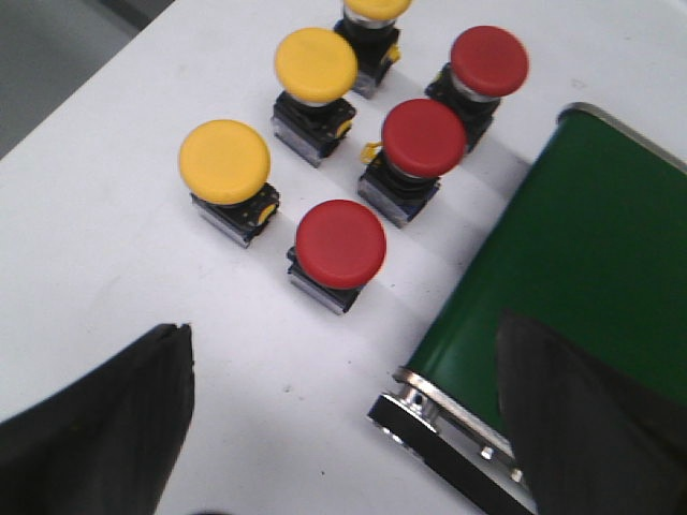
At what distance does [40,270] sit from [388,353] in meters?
0.184

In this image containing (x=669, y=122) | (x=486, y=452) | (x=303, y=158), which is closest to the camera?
(x=486, y=452)

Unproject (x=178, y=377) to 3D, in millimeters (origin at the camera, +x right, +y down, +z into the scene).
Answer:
(-33, 28, 105)

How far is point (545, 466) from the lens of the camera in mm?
94

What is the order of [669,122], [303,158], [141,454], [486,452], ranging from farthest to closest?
[669,122]
[303,158]
[486,452]
[141,454]

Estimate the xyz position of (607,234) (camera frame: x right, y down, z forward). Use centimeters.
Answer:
(11.6, 0.0, 23.4)

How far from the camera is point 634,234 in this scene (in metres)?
0.236

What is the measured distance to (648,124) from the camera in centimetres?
33.4

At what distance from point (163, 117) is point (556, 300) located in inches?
9.07

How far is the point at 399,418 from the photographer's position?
7.87 inches

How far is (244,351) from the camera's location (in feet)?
0.886

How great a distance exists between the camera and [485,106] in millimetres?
265

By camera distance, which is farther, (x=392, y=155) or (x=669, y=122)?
(x=669, y=122)

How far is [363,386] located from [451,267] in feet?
0.267

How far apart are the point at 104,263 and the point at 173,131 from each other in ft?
0.272

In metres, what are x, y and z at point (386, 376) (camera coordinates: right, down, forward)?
(0.022, 0.074, 0.273)

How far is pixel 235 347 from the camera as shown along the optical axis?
270mm

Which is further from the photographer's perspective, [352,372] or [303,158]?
[303,158]

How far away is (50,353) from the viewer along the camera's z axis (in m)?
0.262

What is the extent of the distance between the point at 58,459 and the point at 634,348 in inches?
8.67

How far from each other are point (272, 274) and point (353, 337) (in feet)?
0.181

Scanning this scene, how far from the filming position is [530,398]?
103 mm

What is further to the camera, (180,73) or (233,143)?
(180,73)
